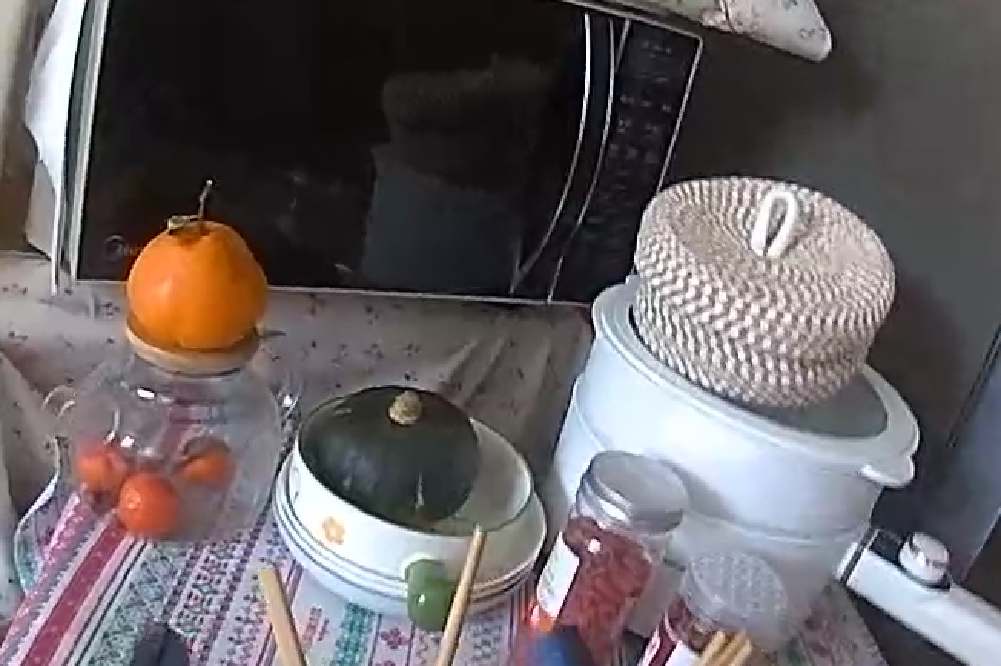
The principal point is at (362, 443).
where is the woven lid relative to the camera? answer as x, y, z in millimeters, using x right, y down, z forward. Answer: (215, -27, 497)
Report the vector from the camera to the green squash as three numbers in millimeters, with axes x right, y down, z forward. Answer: (24, 35, 559)
